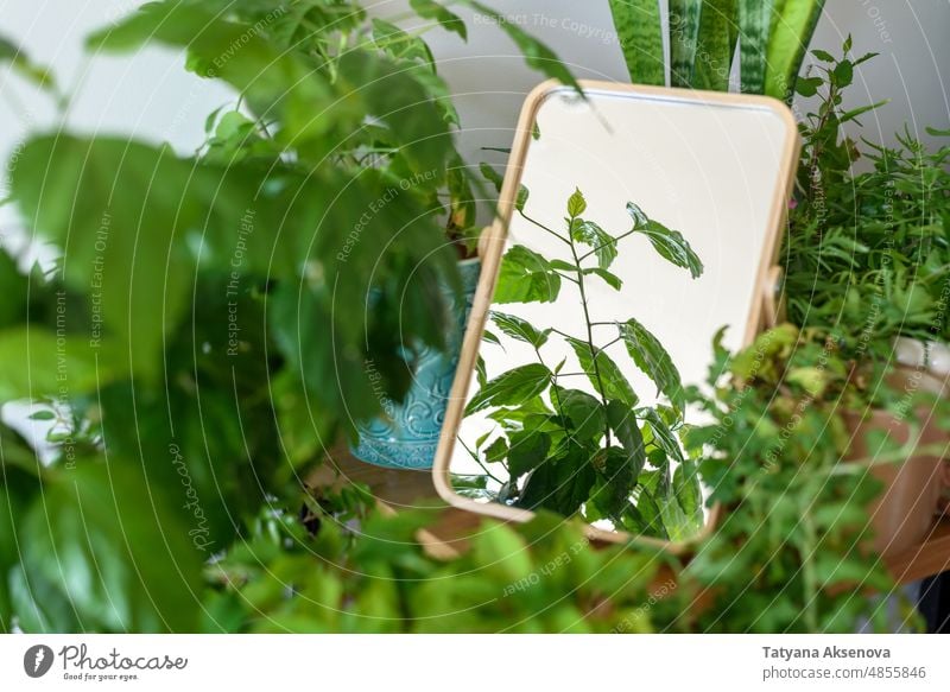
Of the wooden mirror frame at 496,251 and the surface at 502,558, the camera is farther from the wooden mirror frame at 496,251.
Of the surface at 48,348 and the surface at 646,65, the camera is farther from the surface at 646,65.
Of the textured blue planter at 422,397 and the surface at 139,544, the camera is farther from the textured blue planter at 422,397.
Measured from the camera, the rectangular mirror at 613,303 is 1.29 meters away.
As the crow flies, the rectangular mirror at 613,303 to the textured blue planter at 422,397 is 0.20 meters.
